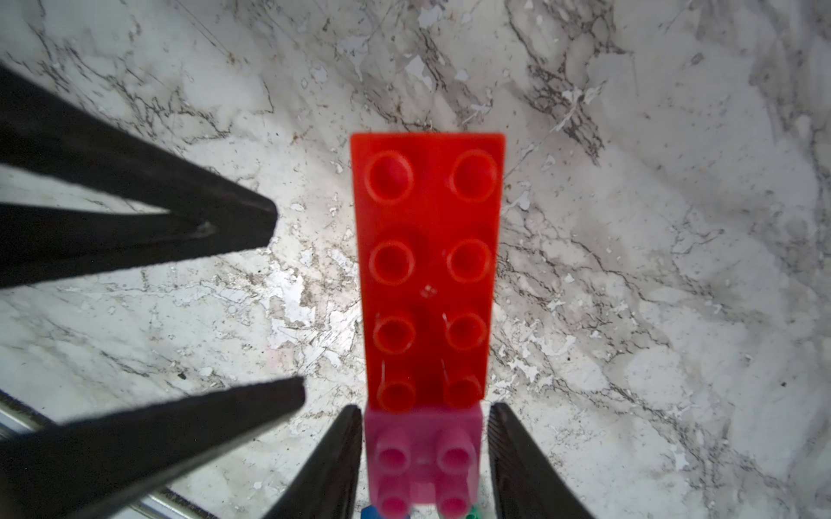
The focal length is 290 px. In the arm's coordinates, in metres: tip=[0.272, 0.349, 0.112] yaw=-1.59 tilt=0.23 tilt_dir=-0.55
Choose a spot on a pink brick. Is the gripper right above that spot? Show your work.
Pink brick: pixel (423, 453)
Going straight down, the gripper lands at: (419, 423)
Gap right in the picture ~ -0.001 m
Gap up in the picture ~ 0.007 m (as if seen from straight overhead; perspective puts the point's pixel below the landing spot)
Picture right, in the arm's axes = (cos(yaw), sin(yaw)) = (cos(-1.59), sin(-1.59)) = (-0.019, -1.000)
Picture up, in the arm's axes = (-sin(yaw), cos(yaw)) = (1.000, -0.019)
Move = gap right * picture right + gap up * picture up = -0.001 * (-0.019, -1.000) + 0.007 * (1.000, -0.019) = (0.007, 0.001) m
Goal = tip + move = (0.272, 0.349) + (0.007, 0.001) = (0.279, 0.350) m
Length of the move = sqrt(0.007**2 + 0.001**2) = 0.007 m
Lined up (within 0.02 m)? 0.007 < 0.02, so yes
